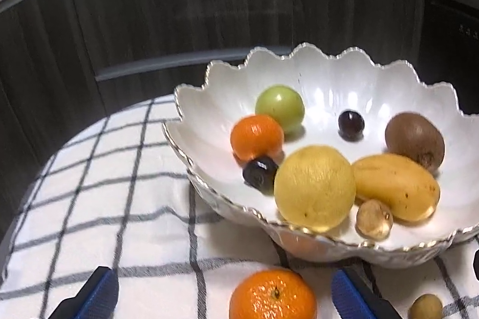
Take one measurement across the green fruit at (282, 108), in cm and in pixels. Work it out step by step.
True size ≈ 4.9 cm
Opposite edges: (262, 91), (301, 124)
Size in pixels = √((301 - 262)² + (124 - 91)²) = 51 px
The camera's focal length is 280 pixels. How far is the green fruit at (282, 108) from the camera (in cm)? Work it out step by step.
Distance = focal length × true size / size in pixels = 280 × 4.9 / 51 = 26.9 cm
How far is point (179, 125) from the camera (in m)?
0.210
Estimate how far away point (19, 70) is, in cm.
70.0
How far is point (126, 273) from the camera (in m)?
0.187
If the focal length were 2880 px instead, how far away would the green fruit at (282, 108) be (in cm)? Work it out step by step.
Distance = focal length × true size / size in pixels = 2880 × 4.9 / 51 = 276.7 cm
